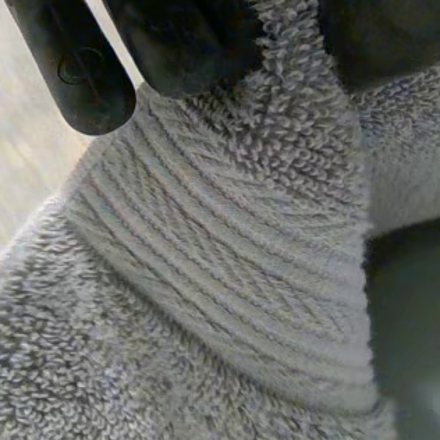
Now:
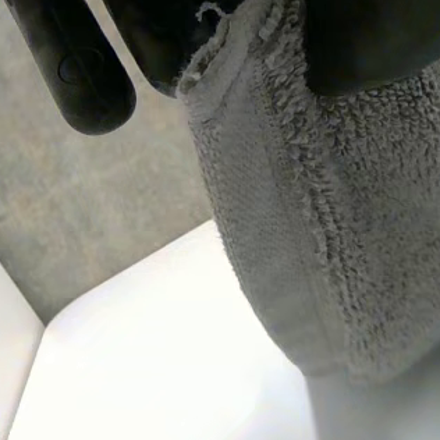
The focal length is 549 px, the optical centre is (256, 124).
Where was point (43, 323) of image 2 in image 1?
out of view
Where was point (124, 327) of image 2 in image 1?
out of view
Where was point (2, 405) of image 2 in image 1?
out of view
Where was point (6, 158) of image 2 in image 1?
out of view
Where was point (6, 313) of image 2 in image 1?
out of view
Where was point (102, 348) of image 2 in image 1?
out of view
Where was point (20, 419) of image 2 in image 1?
out of view
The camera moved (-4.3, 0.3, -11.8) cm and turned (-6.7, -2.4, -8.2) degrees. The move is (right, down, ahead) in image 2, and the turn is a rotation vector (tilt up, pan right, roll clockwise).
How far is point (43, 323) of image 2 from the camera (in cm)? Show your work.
Match in image 1: out of view, so can't triangulate
Depth ≈ 69.0 cm
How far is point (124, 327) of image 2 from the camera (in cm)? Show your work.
Match in image 1: out of view, so can't triangulate
Depth ≈ 55.1 cm
